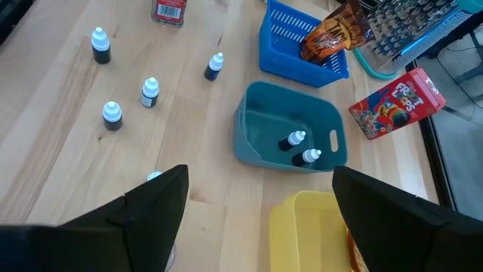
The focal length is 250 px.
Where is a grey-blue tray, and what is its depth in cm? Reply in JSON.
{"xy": [256, 125], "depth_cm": 36.1}
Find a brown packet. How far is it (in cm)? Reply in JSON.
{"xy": [332, 34], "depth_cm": 41.0}
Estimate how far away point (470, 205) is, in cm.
198.4
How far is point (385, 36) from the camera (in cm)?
50.1
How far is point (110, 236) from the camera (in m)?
0.054
